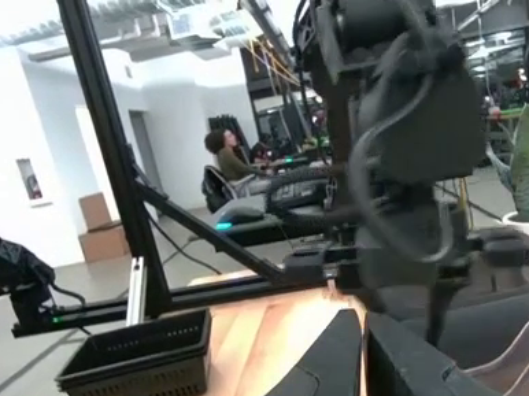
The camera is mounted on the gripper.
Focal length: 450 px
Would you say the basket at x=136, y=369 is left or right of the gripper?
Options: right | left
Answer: left
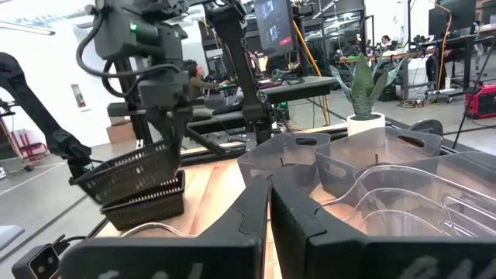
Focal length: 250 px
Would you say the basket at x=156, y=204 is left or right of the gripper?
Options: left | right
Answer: left
